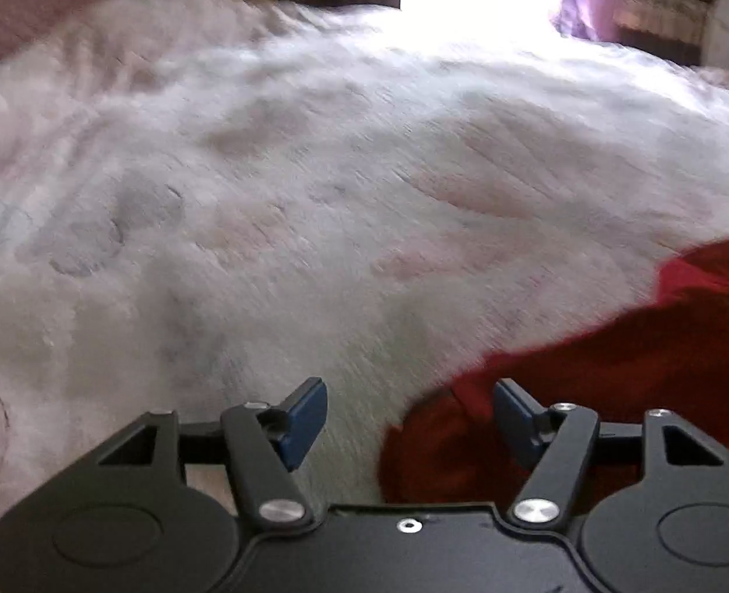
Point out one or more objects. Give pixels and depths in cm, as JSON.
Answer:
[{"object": "bare bedcover", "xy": [285, 194], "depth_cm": 31.9}, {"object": "red garment", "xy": [664, 363], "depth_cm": 15.2}]

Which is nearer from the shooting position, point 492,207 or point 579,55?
point 492,207

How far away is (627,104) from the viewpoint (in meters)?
0.53

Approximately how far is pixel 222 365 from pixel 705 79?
5.052 feet

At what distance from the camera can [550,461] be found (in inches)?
2.86

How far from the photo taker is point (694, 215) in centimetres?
29.8

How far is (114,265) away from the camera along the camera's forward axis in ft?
0.85

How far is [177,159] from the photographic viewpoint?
1.224 feet

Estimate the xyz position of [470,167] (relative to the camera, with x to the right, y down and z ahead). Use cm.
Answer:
(8.9, -10.9, 34.7)

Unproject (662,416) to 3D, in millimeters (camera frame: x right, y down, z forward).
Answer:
(68, 29, 80)

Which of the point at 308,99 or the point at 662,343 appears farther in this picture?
the point at 308,99

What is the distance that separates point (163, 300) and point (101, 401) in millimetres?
71

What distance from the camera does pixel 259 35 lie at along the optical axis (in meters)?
0.91

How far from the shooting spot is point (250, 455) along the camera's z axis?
0.08 m

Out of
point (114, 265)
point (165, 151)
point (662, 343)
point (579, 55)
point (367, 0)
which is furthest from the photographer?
point (367, 0)

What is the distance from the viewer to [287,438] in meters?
0.10

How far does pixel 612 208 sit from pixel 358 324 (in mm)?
229

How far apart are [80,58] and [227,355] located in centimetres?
76.2
